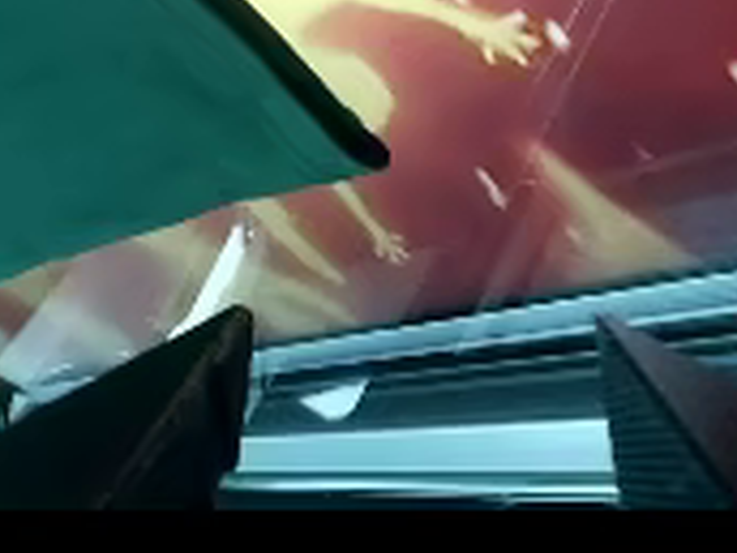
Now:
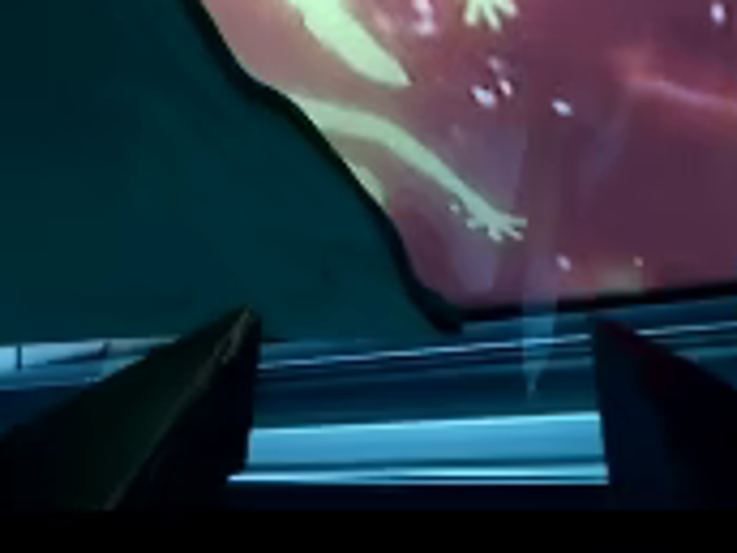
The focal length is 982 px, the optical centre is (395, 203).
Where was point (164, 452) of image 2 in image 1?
on the gripper
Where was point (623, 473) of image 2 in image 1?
on the gripper
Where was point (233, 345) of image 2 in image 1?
on the gripper
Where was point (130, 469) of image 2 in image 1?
on the gripper
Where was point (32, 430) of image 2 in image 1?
on the gripper
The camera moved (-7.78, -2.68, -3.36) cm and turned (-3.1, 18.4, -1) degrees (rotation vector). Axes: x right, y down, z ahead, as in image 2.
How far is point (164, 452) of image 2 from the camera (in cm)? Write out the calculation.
Same point in image 1: it moves with the camera, so can't triangulate
Depth ≈ 13.5 cm
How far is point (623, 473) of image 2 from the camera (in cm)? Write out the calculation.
Same point in image 1: it moves with the camera, so can't triangulate
Depth ≈ 13.7 cm
